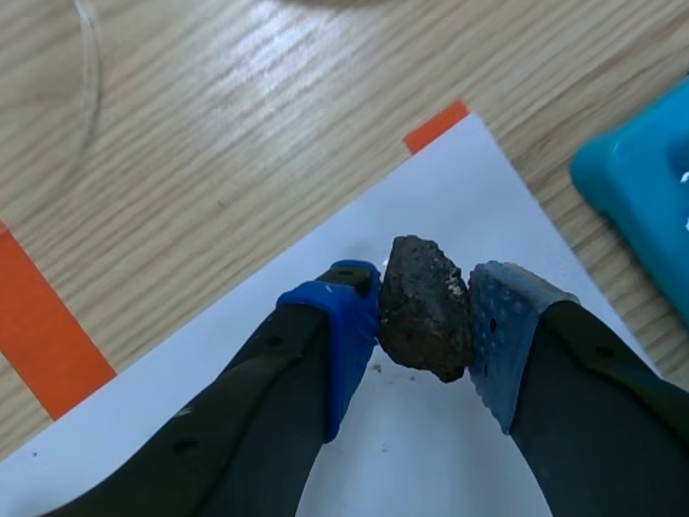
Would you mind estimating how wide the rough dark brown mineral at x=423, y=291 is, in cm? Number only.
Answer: 2.2
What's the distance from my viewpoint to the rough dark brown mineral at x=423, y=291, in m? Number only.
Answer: 0.138
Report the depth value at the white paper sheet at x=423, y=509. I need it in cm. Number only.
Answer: 14.9
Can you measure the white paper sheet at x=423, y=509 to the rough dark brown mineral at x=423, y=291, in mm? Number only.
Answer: 59
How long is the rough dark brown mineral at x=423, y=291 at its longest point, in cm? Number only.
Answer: 3.4
